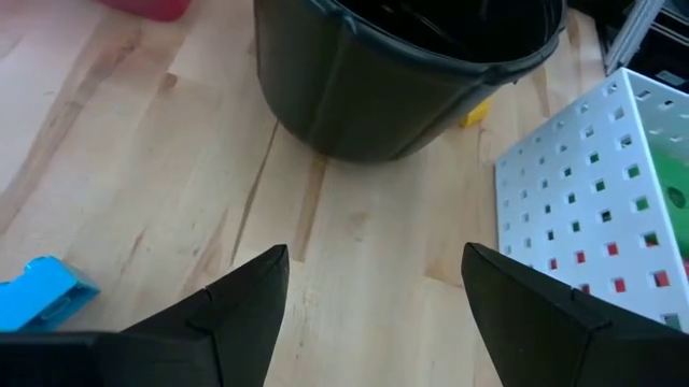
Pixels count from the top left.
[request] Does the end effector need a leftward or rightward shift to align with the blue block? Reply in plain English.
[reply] Left, no doubt.
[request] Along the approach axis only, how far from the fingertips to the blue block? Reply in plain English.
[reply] About 3.6 cm.
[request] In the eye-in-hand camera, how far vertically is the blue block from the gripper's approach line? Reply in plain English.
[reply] It's 3.9 cm down.
